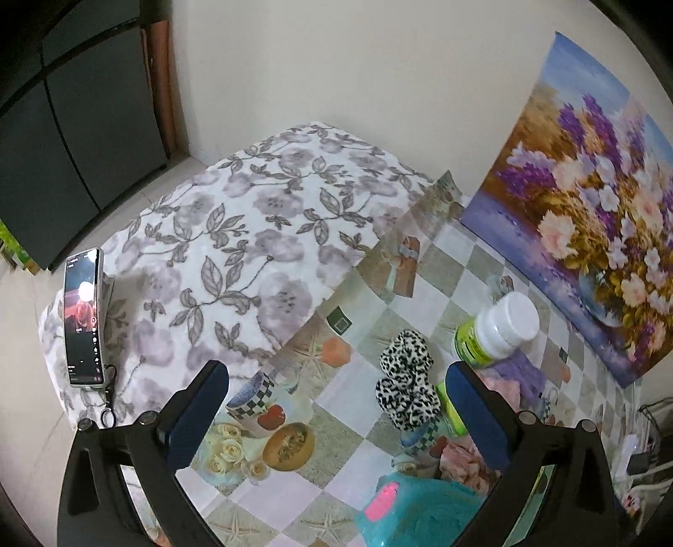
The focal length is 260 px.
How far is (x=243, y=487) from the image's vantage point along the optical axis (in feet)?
0.574

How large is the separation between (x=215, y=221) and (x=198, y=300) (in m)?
0.124

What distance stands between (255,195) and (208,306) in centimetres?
18.6

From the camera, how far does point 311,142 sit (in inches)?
17.72

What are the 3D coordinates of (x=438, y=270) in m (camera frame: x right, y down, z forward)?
(0.141, -0.026, 0.332)

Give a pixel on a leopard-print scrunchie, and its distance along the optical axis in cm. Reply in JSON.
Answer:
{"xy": [405, 378], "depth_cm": 22.9}

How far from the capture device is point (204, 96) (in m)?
0.680

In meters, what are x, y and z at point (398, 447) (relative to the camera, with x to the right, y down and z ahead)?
(0.064, 0.160, 0.220)

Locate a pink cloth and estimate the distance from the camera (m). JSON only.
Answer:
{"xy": [461, 457], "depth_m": 0.201}

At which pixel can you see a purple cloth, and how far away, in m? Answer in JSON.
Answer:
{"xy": [515, 370], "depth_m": 0.251}

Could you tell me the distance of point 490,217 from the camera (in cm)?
35.2

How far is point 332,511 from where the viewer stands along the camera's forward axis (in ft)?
0.587

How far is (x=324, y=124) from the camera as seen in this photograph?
49.8cm

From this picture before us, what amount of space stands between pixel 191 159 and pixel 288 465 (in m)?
1.350

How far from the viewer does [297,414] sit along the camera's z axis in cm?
21.9

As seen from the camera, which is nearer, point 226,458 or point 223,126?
point 226,458

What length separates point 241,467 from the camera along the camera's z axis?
183 mm

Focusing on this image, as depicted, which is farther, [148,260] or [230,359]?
[148,260]

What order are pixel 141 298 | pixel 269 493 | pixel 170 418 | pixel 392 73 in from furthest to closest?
pixel 392 73 → pixel 141 298 → pixel 269 493 → pixel 170 418

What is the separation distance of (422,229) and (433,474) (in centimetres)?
32.1

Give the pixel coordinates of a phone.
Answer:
(83, 317)

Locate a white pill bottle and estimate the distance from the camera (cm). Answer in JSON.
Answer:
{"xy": [496, 332], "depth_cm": 20.6}

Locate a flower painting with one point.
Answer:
(588,202)
